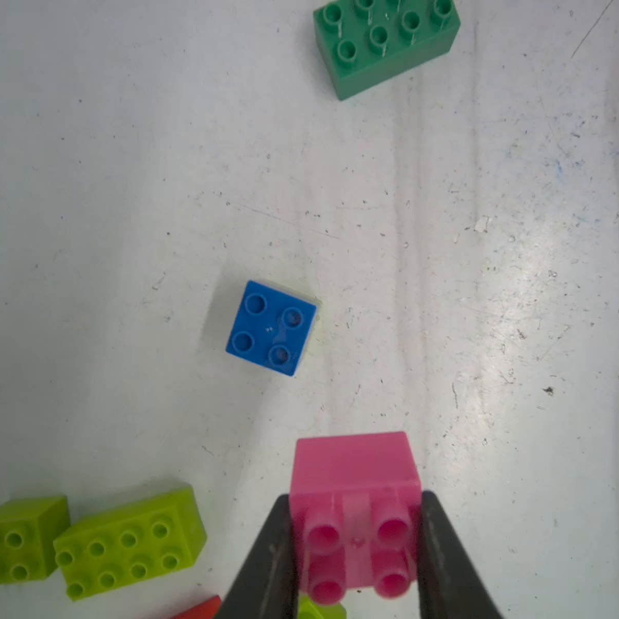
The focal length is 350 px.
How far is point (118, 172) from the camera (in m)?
0.175
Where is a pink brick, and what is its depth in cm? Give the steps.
Pixel: (356, 480)
Endpoints: (293, 523), (418, 514)
Apparent span = sqrt((418 - 293)^2 + (523 - 514)^2) = 125 px
Physical span ≈ 2.9 cm
Distance = focal length * physical span / apparent span = 350 * 2.9 / 125 = 8.1 cm
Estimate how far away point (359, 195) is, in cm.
18.3
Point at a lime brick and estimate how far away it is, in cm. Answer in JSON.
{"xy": [143, 540], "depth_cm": 17.3}
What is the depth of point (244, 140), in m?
0.178
